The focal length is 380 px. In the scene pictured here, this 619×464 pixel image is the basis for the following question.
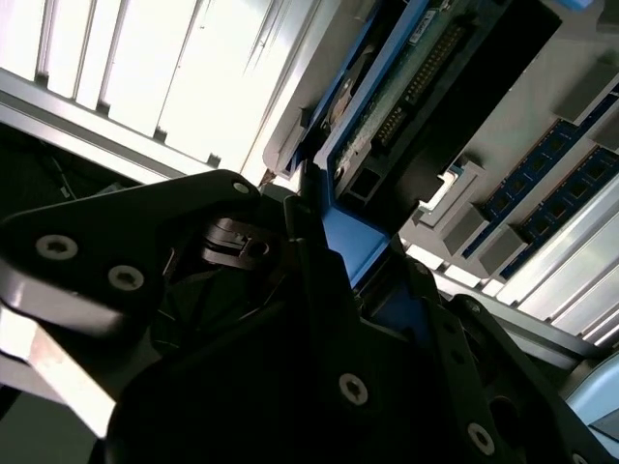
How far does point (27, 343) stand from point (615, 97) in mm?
282

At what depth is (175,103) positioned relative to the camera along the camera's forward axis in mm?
253

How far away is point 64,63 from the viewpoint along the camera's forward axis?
0.241 m

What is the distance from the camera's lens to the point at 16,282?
61mm

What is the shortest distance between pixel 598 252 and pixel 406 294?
11.04 inches

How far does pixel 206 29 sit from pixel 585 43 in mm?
225

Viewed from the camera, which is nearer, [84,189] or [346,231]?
[346,231]

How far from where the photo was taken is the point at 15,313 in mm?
64

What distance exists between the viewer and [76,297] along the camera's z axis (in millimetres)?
62

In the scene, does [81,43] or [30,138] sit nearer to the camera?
[81,43]

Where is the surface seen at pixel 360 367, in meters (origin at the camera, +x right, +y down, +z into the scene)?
(0.010, 0.025, 0.070)

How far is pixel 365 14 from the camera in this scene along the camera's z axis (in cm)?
21.7

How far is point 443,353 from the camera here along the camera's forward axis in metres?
0.084

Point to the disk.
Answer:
(397, 96)

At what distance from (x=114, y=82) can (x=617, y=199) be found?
365 millimetres

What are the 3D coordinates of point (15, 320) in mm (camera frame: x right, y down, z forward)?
(-50, 15, 65)

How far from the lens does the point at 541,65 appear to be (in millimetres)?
229

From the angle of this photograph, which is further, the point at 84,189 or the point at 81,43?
the point at 84,189
